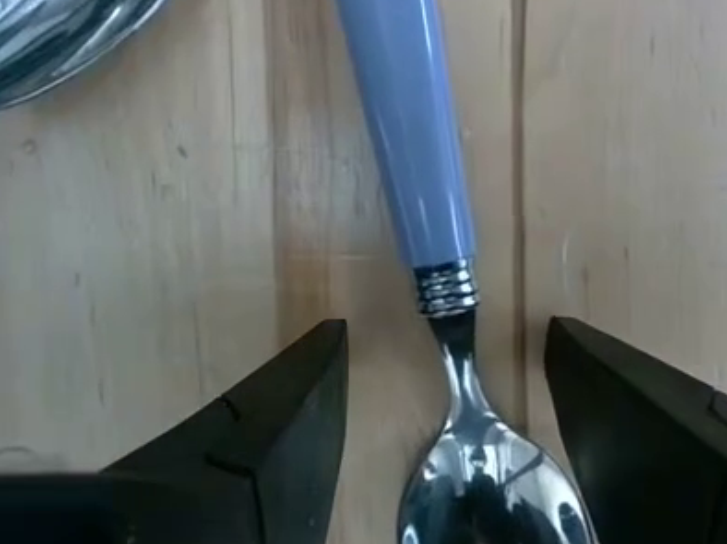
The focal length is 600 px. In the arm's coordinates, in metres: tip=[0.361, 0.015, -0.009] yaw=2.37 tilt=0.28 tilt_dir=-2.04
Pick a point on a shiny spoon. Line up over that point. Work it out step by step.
Shiny spoon: at (491, 508)
Going straight down, the gripper lands at: (464, 352)
Gap right in the image ~ 0.005 m
Gap up in the image ~ -0.026 m
Image right, in the arm's axes = (cos(yaw), sin(yaw)) = (cos(2.37), sin(2.37)) = (-0.717, 0.697)
Image up, in the arm's axes = (-sin(yaw), cos(yaw)) = (-0.697, -0.717)
Move = gap right * image right + gap up * image up = 0.005 * (-0.717, 0.697) + (-0.026) * (-0.697, -0.717) = (0.015, 0.022) m
Goal = tip + move = (0.361, 0.015) + (0.015, 0.022) = (0.376, 0.037) m
Length of the move = sqrt(0.015**2 + 0.022**2) = 0.027 m
Lined up to begin with (within 0.02 m)? 0.027 >= 0.02, so no
